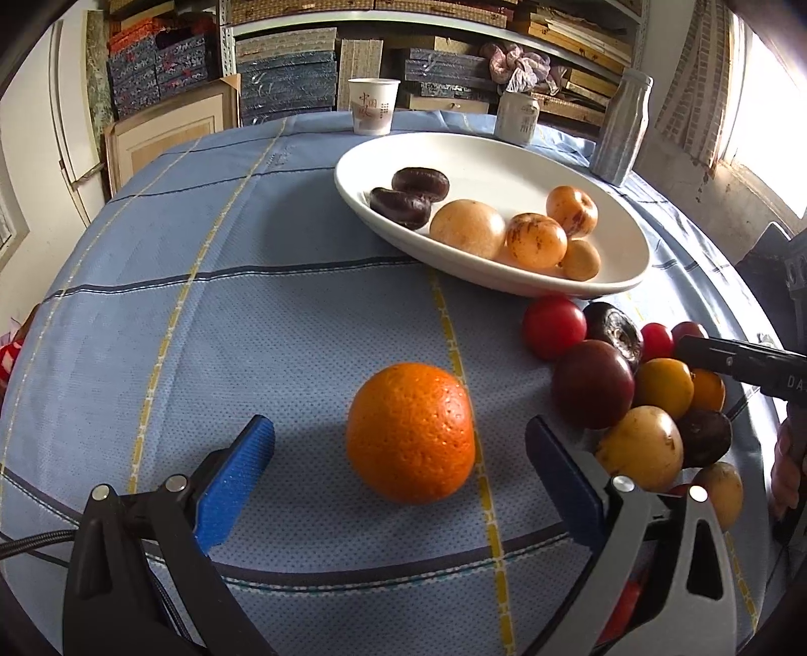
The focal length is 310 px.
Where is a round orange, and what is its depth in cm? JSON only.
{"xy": [411, 431], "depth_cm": 8.0}
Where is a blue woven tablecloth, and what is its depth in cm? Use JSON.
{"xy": [252, 328], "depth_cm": 15.1}
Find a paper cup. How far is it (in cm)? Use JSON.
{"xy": [373, 106], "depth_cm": 33.5}
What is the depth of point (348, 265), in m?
0.185
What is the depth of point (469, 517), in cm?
10.2
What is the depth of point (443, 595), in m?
0.082
